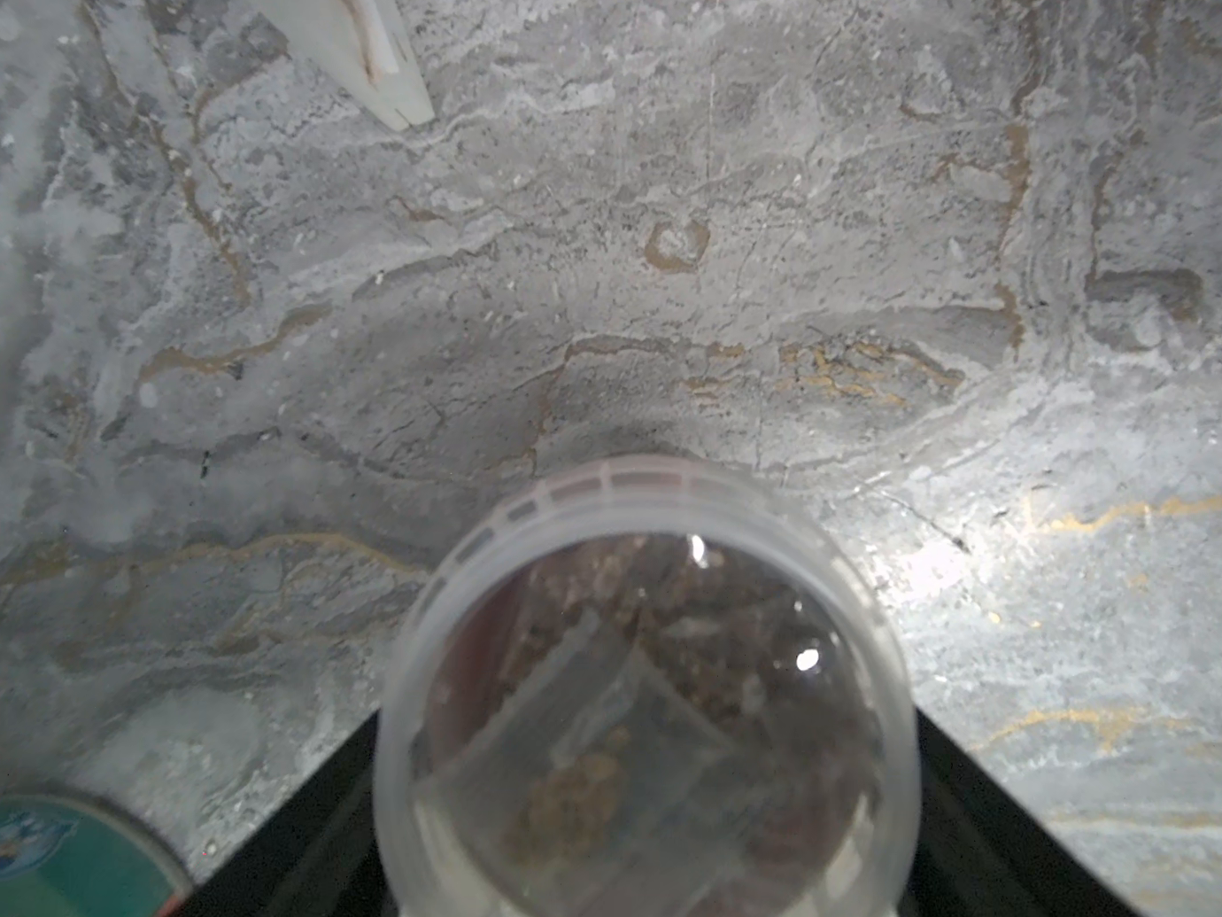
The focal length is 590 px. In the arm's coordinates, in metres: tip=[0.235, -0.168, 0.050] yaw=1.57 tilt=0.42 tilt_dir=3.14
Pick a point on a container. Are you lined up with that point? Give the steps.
Container: pixel (42, 883)
Where the gripper would land: (647, 624)
Gap right in the picture ≈ -0.124 m
Gap up in the picture ≈ -0.043 m
Picture right, in the arm's axes = (cos(yaw), sin(yaw)) = (cos(1.57), sin(1.57)) = (0.001, 1.000)
Picture up, in the arm's axes = (-sin(yaw), cos(yaw)) = (-1.000, 0.001)
Move = gap right × picture right + gap up × picture up = -0.124 × (0.001, 1.000) + (-0.043) × (-1.000, 0.001) = (0.043, -0.124) m
New position = tip + move = (0.235, -0.168) + (0.043, -0.124) = (0.278, -0.292) m
Distance to move = √(0.043² + (-0.124)²) = 0.131 m
Lined up (within 0.02 m)? 0.131 ≥ 0.02, so no
